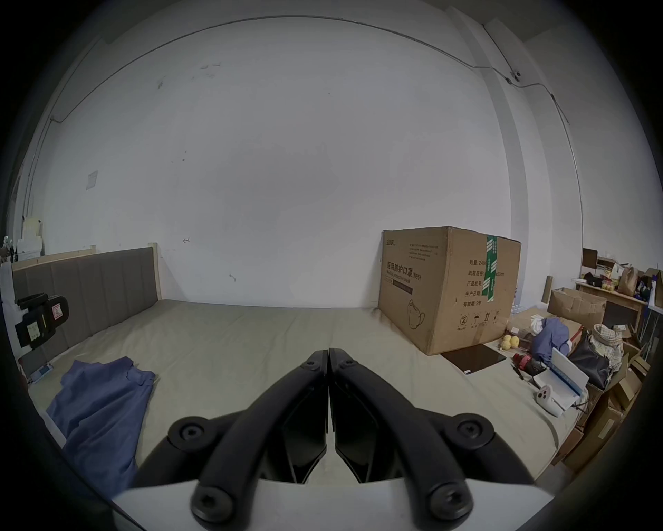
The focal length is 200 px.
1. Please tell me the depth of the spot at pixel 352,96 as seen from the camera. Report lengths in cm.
around 103.3 centimeters
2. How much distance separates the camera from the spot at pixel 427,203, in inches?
around 47.8 inches
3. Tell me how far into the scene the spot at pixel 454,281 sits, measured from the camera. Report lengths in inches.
around 24.7 inches
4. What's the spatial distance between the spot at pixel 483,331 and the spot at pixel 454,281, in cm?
around 34.9 centimeters
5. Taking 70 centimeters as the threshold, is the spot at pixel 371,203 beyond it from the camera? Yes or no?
yes
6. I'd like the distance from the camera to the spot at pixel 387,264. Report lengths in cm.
around 113.0 centimeters
